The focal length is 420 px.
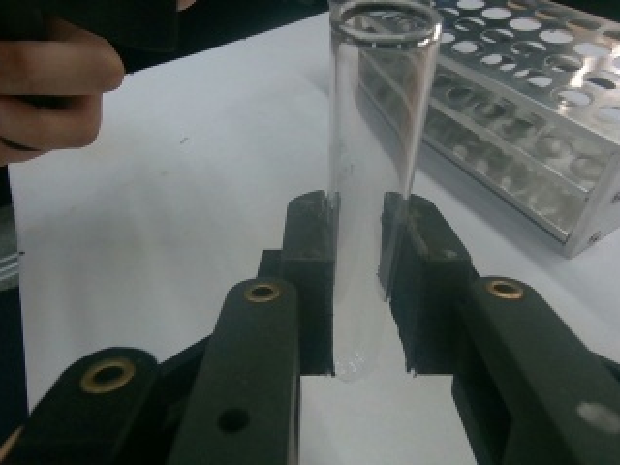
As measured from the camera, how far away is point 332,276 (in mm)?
79

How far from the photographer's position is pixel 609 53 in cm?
22.0

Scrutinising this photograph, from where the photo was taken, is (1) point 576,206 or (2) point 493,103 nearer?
(1) point 576,206

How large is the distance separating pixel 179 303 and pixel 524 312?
7.87 inches

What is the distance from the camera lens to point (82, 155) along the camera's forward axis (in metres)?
0.343

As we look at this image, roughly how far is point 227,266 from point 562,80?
0.205 m

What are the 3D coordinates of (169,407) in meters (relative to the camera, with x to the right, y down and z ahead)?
(-0.021, 0.027, 0.065)

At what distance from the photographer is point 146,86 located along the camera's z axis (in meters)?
0.410

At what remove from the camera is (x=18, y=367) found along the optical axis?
25.3 cm

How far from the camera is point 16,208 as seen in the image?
308 mm

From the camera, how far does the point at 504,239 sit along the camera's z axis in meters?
0.237

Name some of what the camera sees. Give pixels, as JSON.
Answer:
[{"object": "glass tube", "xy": [372, 183]}]

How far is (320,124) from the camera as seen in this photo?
335 mm

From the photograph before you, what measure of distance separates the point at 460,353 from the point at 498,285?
0.049ft

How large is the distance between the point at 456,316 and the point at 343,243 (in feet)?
0.083

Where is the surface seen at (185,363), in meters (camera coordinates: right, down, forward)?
(-0.020, 0.021, 0.070)

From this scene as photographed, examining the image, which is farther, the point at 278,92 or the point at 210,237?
the point at 278,92

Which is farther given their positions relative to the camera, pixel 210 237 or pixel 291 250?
pixel 210 237
